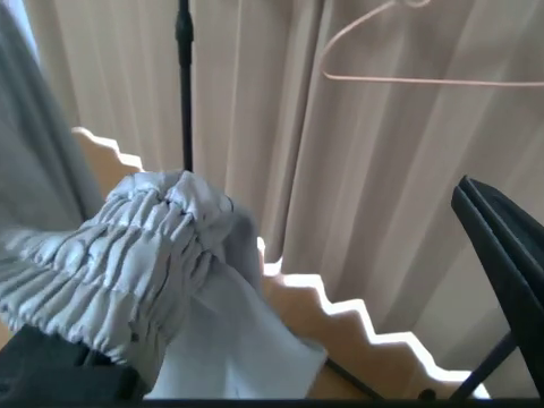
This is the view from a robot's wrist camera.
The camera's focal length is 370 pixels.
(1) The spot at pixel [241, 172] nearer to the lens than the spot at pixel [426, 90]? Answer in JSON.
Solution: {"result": false}
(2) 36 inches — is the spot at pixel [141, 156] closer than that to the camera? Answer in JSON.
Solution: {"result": false}
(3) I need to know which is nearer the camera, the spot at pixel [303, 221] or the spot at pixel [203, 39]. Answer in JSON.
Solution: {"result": "spot at pixel [203, 39]"}
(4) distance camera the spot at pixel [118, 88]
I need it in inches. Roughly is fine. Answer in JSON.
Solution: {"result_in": 47}
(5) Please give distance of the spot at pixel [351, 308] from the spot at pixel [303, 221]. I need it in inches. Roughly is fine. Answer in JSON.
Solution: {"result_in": 12}
